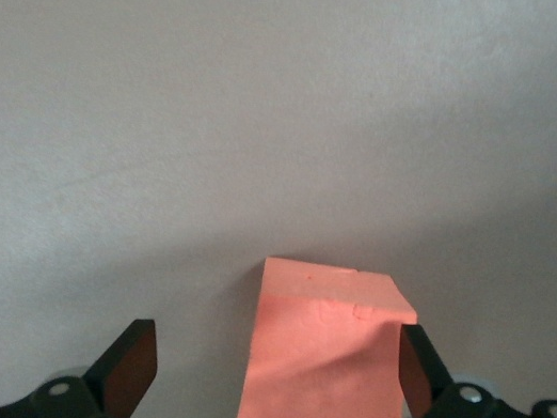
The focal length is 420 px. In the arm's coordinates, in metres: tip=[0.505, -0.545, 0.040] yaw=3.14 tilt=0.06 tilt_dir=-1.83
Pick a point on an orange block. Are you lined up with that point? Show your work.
Orange block: at (320, 384)
Going straight down, the gripper lands at: (278, 347)
Offset right in the picture ≈ 0.016 m
Offset up in the picture ≈ -0.008 m
Picture right, in the arm's axes = (cos(yaw), sin(yaw)) = (cos(3.14), sin(3.14)) = (-1.000, 0.002)
Picture up, in the arm's axes = (-sin(yaw), cos(yaw)) = (-0.002, -1.000)
Move = offset right × picture right + offset up × picture up = 0.016 × (-1.000, 0.002) + (-0.008) × (-0.002, -1.000) = (-0.016, 0.008) m
Goal = tip + move = (0.505, -0.545) + (-0.016, 0.008) = (0.489, -0.537) m
Distance to move = √((-0.016)² + 0.008²) = 0.018 m
Lined up (within 0.02 m)? 0.018 < 0.02, so yes
